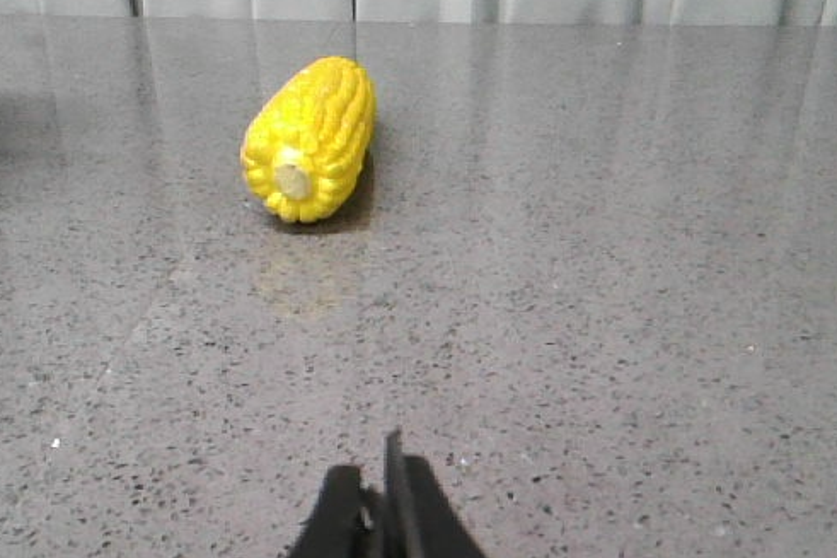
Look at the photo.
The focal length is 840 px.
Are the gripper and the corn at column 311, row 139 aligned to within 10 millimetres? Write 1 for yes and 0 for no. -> 0
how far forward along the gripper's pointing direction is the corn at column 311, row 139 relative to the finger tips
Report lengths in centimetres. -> 24.7 centimetres.
